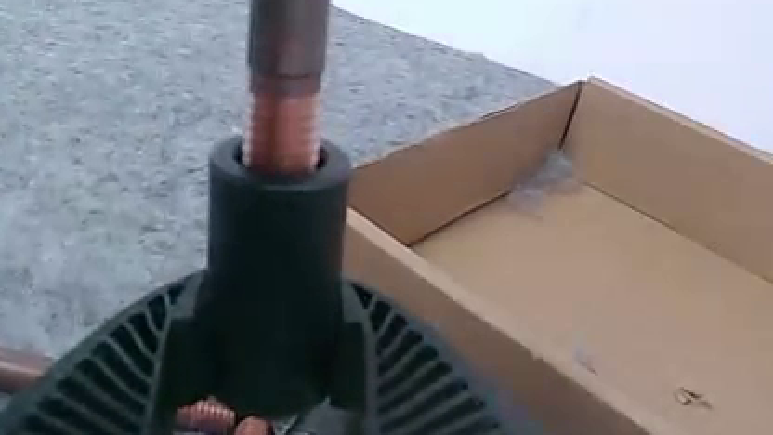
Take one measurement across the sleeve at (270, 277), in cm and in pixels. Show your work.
True span: about 1.8 cm
Edges: (206, 269), (340, 287)
Span in the image = sqrt((340 - 206)^2 + (287 - 269)^2) = 135 px
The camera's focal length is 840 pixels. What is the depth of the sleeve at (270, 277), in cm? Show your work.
Distance from the camera = focal length * true span / span in the image = 840 * 1.8 / 135 = 11.2 cm
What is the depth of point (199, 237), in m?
0.28
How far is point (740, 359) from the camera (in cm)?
26.4
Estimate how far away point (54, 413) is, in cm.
9.1
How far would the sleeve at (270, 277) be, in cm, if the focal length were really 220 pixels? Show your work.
Distance from the camera = focal length * true span / span in the image = 220 * 1.8 / 135 = 2.9 cm
